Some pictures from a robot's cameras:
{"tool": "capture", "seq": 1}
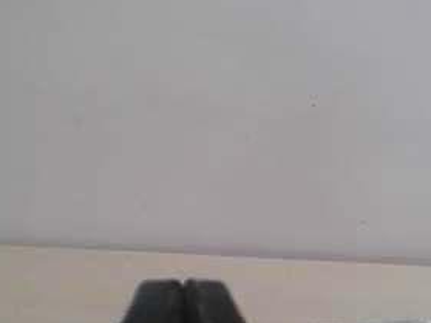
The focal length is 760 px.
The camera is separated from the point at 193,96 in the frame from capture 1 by 70.1 centimetres.
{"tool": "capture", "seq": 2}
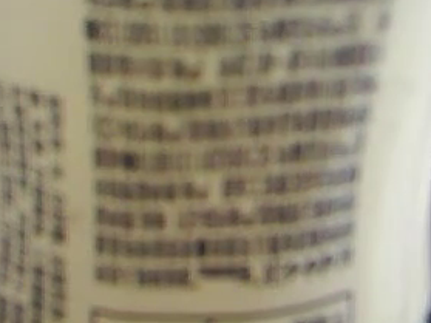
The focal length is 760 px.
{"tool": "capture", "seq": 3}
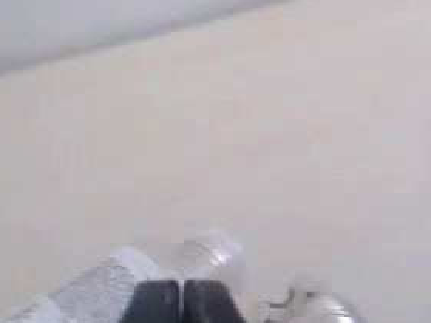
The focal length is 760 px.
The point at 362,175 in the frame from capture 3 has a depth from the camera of 54.6 centimetres.
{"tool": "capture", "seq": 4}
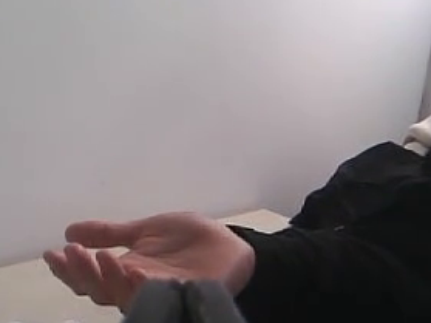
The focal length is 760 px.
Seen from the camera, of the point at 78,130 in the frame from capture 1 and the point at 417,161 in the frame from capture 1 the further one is the point at 417,161 in the frame from capture 1.
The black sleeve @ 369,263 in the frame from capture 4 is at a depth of 66.0 centimetres.
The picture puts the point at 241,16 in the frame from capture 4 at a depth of 100.9 centimetres.
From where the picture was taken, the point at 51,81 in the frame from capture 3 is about 55.2 centimetres away.
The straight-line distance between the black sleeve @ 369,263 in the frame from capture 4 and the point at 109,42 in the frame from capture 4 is 38.9 centimetres.
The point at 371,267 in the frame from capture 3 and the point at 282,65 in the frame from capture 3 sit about 20.1 centimetres from each other.
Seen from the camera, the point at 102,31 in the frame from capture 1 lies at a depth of 65.1 centimetres.
